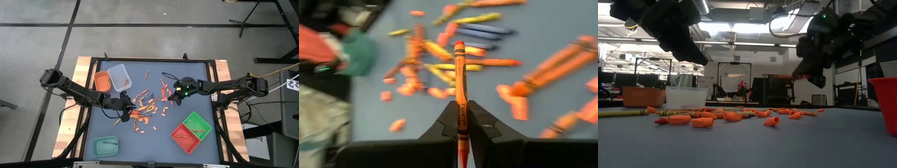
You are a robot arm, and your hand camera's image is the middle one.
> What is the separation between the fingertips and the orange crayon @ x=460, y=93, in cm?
1.5
